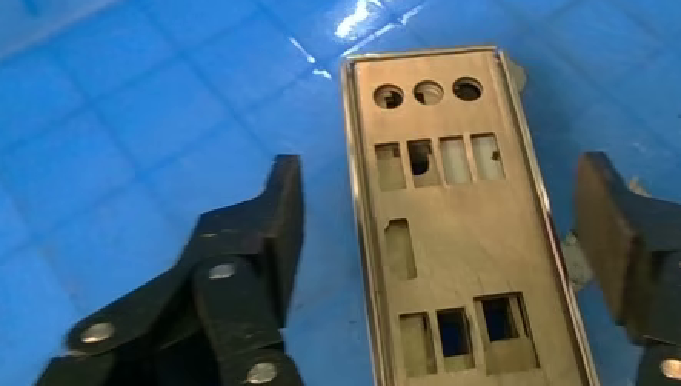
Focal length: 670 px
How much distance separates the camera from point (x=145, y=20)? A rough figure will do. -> Approximately 24 cm.
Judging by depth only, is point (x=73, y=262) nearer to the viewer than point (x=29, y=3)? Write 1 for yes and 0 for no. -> 1
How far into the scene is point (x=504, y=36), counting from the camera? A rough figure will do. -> Close to 23 cm.
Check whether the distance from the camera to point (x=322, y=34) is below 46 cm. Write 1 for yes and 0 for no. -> 1
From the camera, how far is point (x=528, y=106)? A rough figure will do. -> I'd estimate 21 cm.
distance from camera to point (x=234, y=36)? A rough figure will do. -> Looks like 24 cm.
